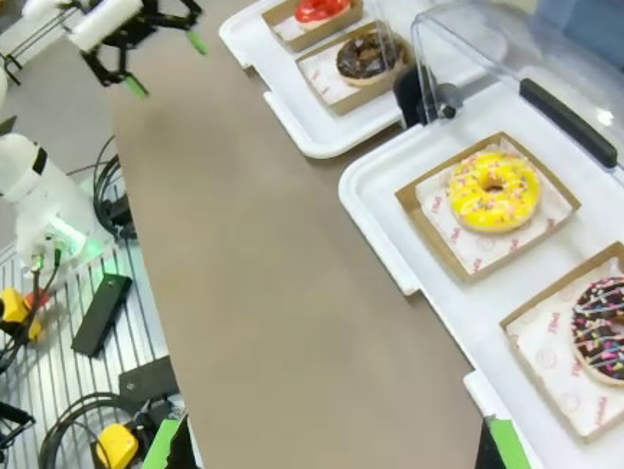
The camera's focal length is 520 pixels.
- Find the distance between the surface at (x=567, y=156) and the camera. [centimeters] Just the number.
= 52.5
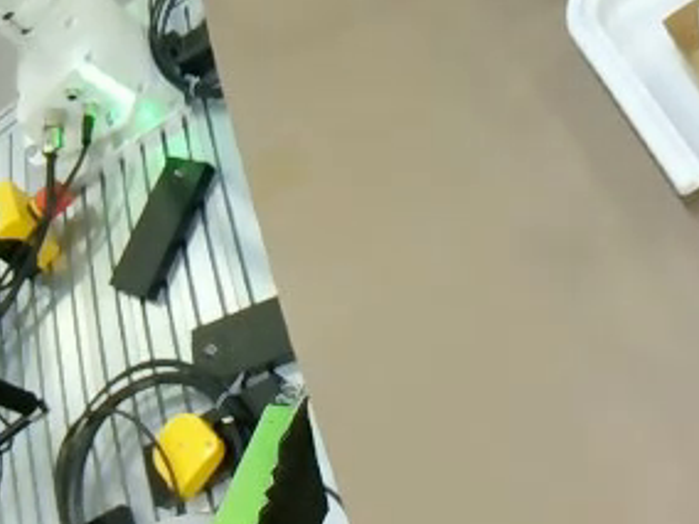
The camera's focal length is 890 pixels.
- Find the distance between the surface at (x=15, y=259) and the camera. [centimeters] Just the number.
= 95.5
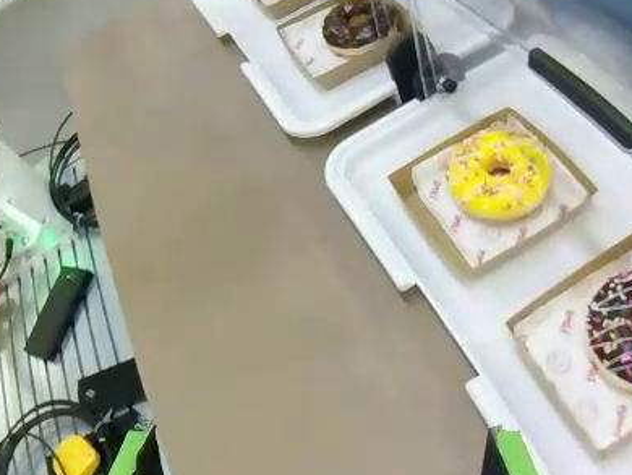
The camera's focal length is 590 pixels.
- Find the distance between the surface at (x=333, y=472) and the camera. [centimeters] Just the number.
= 43.9
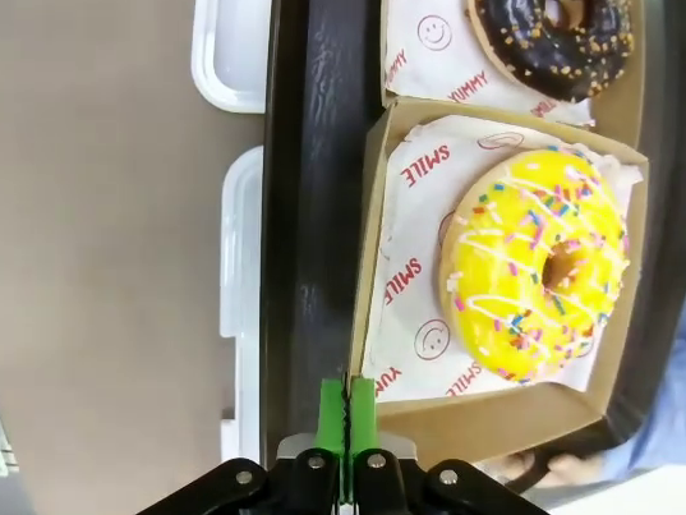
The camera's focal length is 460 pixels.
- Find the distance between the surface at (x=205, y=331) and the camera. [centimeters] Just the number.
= 44.4
